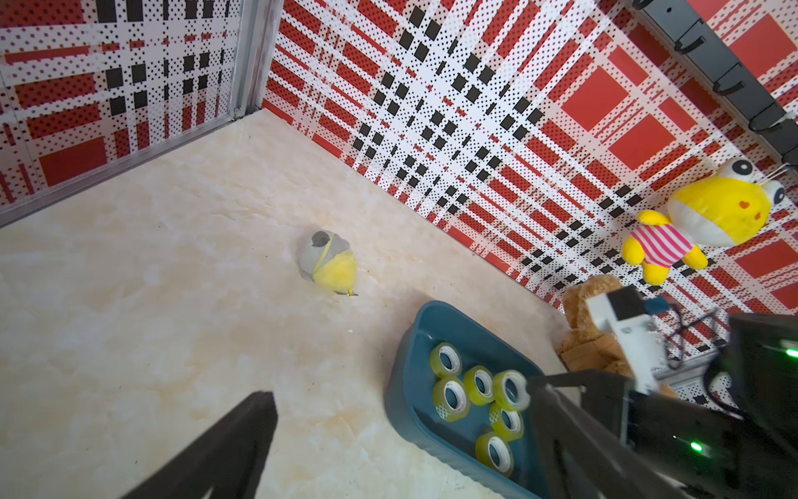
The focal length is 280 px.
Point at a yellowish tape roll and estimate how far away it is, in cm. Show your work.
Location: (500, 461)
Edges: (477, 441), (513, 462)
Apparent span = sqrt((513 - 477)^2 + (462 - 441)^2) = 42 px
Actual span ≈ 5.5 cm
Distance = focal length * actual span / apparent span = 280 * 5.5 / 42 = 36.7 cm
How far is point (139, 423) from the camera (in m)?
0.22
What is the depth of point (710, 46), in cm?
36.4
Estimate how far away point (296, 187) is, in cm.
47.2
